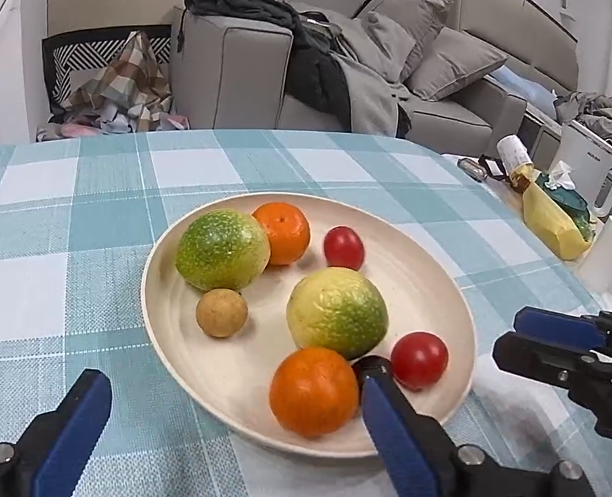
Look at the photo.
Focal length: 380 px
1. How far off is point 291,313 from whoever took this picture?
about 7.4 in
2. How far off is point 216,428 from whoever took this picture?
about 6.3 in
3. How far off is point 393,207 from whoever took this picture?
about 14.6 in
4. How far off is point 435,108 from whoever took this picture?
about 50.9 in
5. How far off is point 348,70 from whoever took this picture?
about 40.3 in
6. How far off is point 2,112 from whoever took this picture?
about 31.0 in
